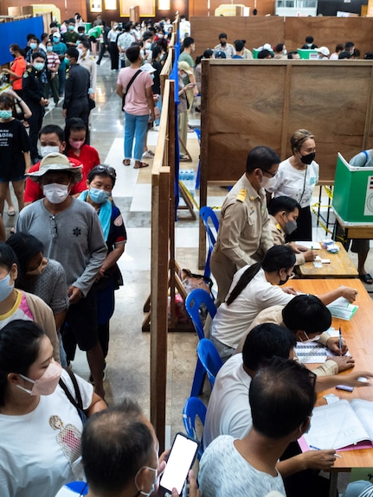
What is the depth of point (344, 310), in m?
3.715
